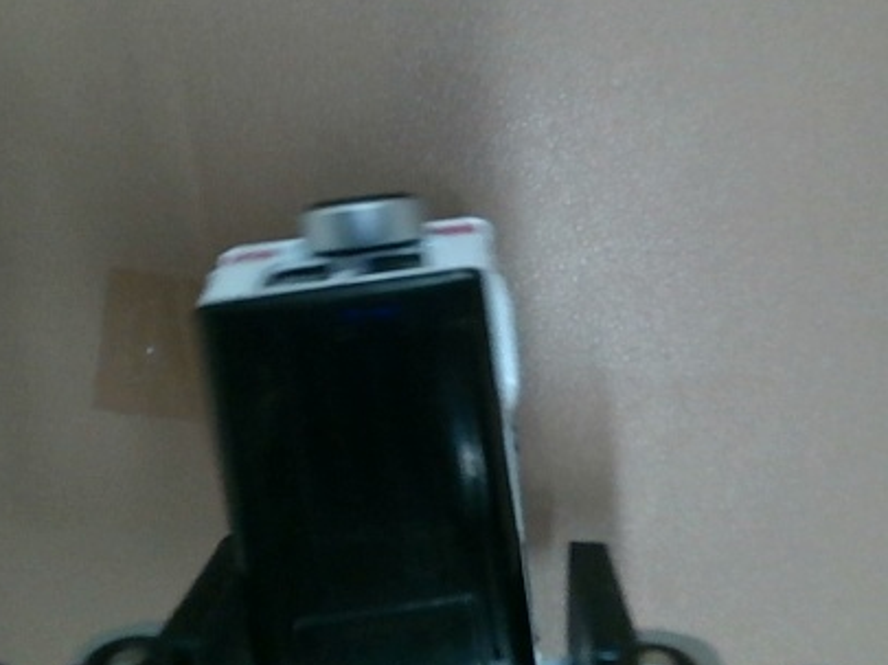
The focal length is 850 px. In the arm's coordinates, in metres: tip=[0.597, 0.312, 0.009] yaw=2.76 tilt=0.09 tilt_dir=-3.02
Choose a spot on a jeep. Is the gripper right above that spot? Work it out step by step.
Jeep: at (373, 483)
Spot straight below the gripper: (420, 586)
Offset right in the image ~ -0.007 m
Offset up in the image ~ 0.032 m
Image right, in the arm's axes = (cos(yaw), sin(yaw)) = (cos(2.76), sin(2.76)) = (-0.928, 0.372)
Image up, in the arm's axes = (-sin(yaw), cos(yaw)) = (-0.372, -0.928)
Move = offset right * image right + offset up * image up = -0.007 * (-0.928, 0.372) + 0.032 * (-0.372, -0.928) = (-0.005, -0.032) m
Target = tip + move = (0.597, 0.312) + (-0.005, -0.032) = (0.592, 0.280) m
Length of the move = sqrt((-0.005)**2 + (-0.032)**2) = 0.032 m
Lined up (within 0.02 m)? 0.032 >= 0.02, so no
